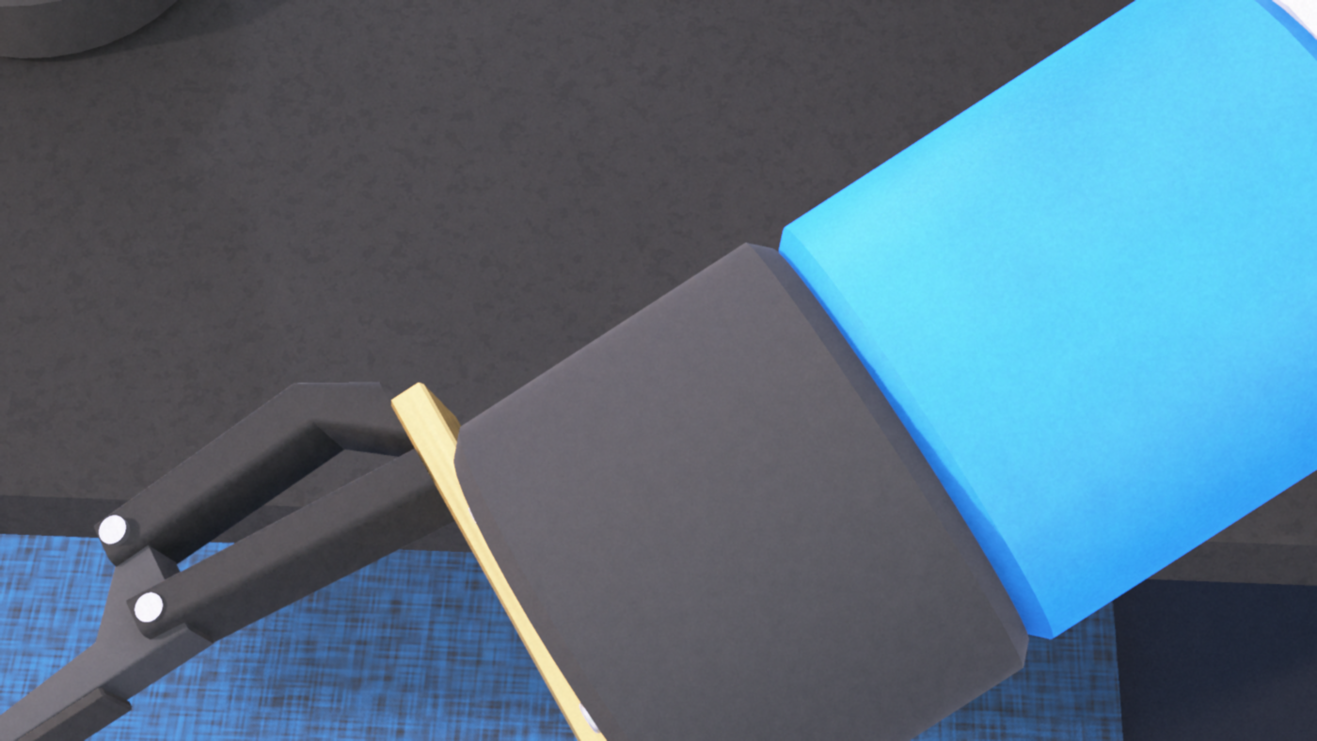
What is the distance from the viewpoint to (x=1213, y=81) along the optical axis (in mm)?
287

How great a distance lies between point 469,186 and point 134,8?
14.2cm

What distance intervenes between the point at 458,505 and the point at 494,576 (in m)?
0.013

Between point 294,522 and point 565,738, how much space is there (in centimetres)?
97.5

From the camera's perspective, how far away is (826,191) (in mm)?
745

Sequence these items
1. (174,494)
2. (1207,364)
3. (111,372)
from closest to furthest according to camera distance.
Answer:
1. (1207,364)
2. (174,494)
3. (111,372)

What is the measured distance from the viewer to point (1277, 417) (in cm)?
28.9

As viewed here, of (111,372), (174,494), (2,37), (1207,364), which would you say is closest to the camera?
(1207,364)

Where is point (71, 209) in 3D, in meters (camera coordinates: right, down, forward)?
(-0.202, -0.055, 0.744)

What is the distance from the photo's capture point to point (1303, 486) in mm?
678

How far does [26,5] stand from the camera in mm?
754

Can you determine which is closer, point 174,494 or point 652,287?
point 174,494

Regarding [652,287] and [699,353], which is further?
[652,287]

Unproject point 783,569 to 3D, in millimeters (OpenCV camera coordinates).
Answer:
(16, 26, 281)

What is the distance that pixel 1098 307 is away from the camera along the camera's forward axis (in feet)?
0.923

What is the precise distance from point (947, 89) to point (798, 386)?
0.503 metres

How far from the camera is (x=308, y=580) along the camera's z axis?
0.336 metres

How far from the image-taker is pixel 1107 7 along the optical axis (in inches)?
31.11

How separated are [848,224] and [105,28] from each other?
53.5cm

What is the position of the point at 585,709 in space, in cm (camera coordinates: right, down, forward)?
(-1.0, 4.5, 28.5)

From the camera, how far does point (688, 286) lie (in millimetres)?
309

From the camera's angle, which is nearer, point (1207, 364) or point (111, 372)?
point (1207, 364)

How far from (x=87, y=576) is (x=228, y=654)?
0.108 meters
